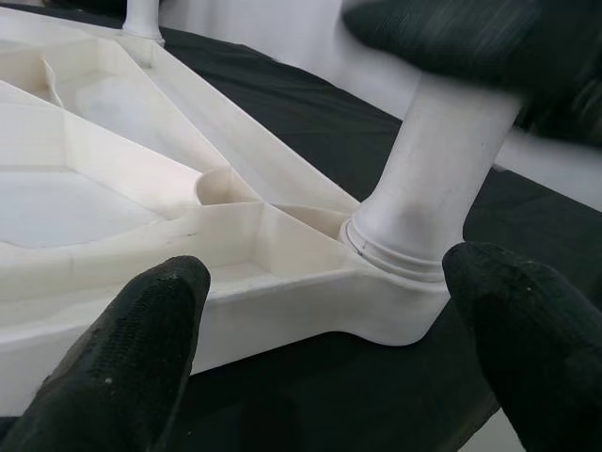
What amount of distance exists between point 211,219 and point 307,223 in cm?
4.7

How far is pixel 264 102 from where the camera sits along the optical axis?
49.0cm

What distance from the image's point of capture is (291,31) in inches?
32.88

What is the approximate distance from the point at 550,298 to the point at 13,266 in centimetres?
15.2

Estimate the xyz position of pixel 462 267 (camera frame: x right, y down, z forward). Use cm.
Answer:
(3.7, 1.0, 9.1)

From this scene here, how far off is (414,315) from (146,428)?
0.405 feet

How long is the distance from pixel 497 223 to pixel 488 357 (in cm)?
30.9

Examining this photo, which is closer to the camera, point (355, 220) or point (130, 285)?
point (130, 285)

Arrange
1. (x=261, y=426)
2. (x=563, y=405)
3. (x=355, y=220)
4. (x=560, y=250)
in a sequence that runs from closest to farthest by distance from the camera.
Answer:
(x=563, y=405) < (x=261, y=426) < (x=355, y=220) < (x=560, y=250)

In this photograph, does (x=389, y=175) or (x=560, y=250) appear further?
(x=560, y=250)

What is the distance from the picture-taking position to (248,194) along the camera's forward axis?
7.54 inches

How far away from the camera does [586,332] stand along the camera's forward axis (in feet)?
0.198

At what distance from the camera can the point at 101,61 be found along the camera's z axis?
38.9 cm

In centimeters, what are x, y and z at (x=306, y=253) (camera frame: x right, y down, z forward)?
(0.0, 1.3, 17.2)

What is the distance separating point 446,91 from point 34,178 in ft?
0.708

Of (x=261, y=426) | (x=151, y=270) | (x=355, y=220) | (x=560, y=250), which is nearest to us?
(x=151, y=270)

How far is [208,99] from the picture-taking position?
0.347 meters

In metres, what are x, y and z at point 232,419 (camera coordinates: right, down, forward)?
(-0.024, 0.064, 0.125)

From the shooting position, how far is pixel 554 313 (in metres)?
0.065

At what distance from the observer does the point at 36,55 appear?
30.4 cm

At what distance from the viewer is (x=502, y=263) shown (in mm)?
82

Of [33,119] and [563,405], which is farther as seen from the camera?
[33,119]

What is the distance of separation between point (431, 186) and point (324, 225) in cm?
5.7
